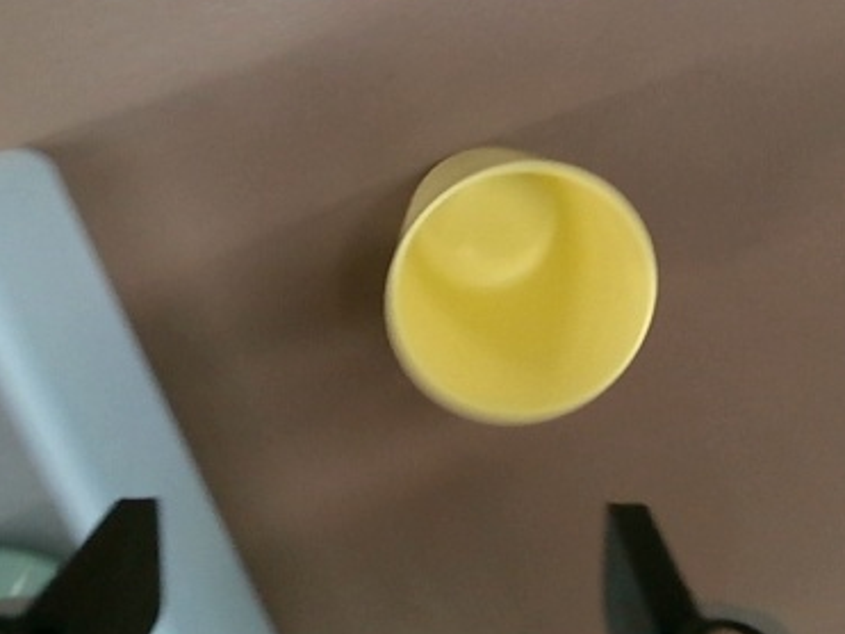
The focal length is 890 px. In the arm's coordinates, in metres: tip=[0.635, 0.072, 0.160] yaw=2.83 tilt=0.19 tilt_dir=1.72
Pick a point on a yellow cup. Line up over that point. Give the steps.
Yellow cup: pixel (520, 277)
Going straight down, the gripper lands at: (371, 246)
Error right in the picture ≈ 0.055 m
Error up in the picture ≈ -0.014 m
Picture right, in the arm's axes = (cos(yaw), sin(yaw)) = (cos(2.83), sin(2.83)) = (-0.952, 0.307)
Picture up, in the arm's axes = (-sin(yaw), cos(yaw)) = (-0.307, -0.952)
Move = error right × picture right + error up × picture up = 0.055 × (-0.952, 0.307) + (-0.014) × (-0.307, -0.952) = (-0.048, 0.030) m
New position = tip + move = (0.635, 0.072) + (-0.048, 0.030) = (0.587, 0.102) m
Distance to move = √((-0.048)² + 0.030²) = 0.057 m
Lined up before the move (within 0.02 m)? 0.057 ≥ 0.02, so no
